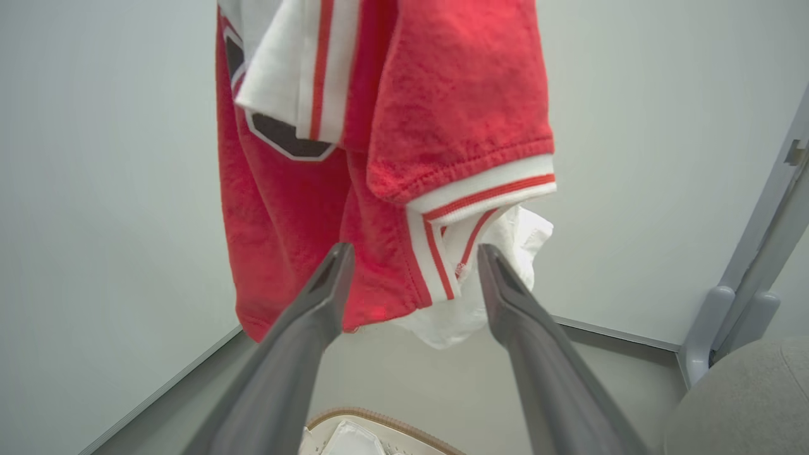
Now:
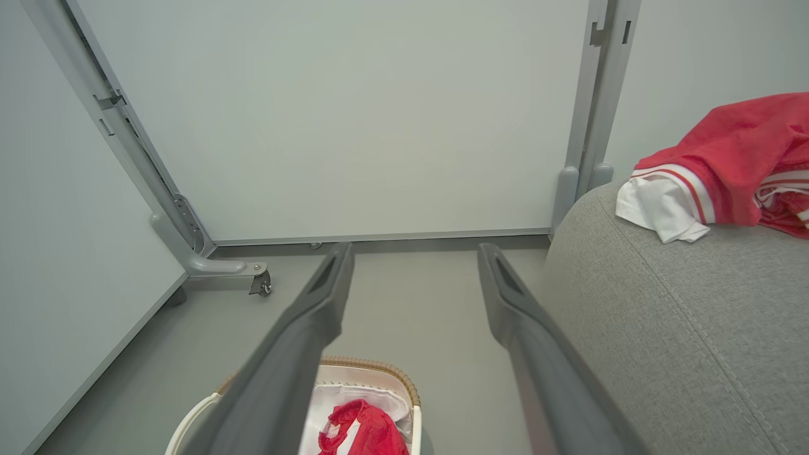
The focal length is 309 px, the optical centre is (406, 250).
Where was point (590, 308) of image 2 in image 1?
out of view
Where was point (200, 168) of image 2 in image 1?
hidden
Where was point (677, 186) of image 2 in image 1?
out of view
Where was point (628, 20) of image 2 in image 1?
out of view
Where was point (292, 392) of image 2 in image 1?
on the gripper
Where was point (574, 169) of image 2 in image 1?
[729, 291]
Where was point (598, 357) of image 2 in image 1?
out of view
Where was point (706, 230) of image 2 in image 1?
out of view
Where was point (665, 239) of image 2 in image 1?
out of view
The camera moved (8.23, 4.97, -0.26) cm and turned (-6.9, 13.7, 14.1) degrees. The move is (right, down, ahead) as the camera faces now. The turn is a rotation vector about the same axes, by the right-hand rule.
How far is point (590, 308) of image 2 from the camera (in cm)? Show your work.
Same point in image 1: out of view, so can't triangulate
Depth: about 34.7 cm
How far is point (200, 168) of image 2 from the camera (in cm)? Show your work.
Same point in image 1: hidden, so can't triangulate
Depth: about 79.9 cm
